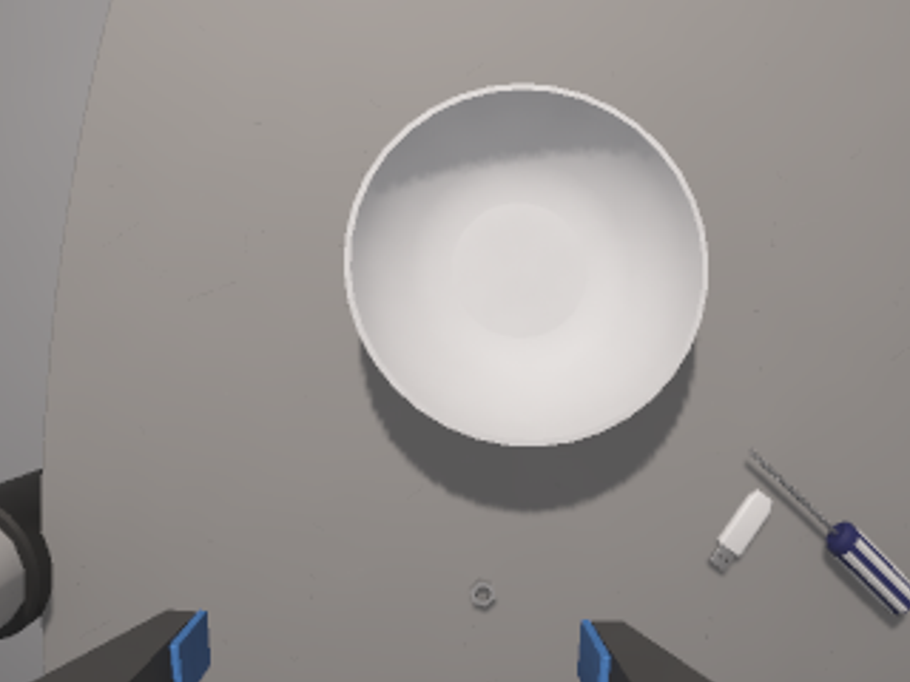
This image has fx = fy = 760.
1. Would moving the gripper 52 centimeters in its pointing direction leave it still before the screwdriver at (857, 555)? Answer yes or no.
no
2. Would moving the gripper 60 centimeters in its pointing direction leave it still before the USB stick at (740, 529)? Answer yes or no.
no
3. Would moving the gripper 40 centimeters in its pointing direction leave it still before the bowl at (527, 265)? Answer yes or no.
no
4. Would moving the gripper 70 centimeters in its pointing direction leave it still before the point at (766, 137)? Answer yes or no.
no
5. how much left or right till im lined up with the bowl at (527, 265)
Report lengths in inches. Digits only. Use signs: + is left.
-2.3
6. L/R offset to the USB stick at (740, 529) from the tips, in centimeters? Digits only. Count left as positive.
-18.3
